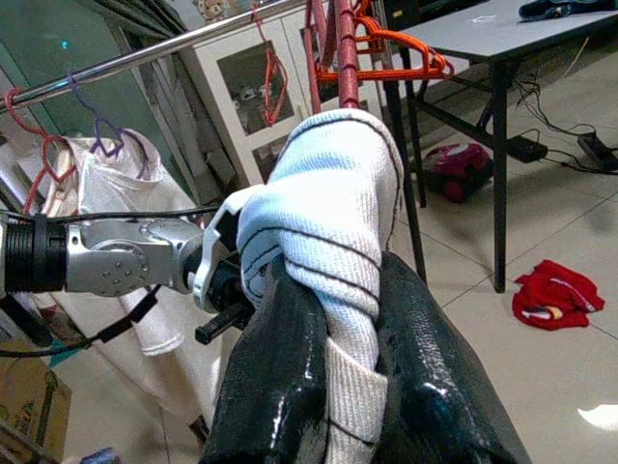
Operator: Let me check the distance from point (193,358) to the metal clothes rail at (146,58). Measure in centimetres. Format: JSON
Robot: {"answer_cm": 55.0}
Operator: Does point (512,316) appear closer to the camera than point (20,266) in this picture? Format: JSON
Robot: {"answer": false}
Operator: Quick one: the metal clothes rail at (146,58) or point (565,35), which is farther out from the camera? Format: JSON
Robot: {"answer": "point (565,35)"}
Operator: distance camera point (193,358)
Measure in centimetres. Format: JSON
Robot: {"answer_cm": 75.5}
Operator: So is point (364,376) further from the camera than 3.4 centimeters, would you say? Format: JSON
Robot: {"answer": true}
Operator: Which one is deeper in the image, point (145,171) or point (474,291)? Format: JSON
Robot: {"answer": "point (474,291)"}
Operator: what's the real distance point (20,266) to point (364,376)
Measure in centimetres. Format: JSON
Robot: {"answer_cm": 32.6}
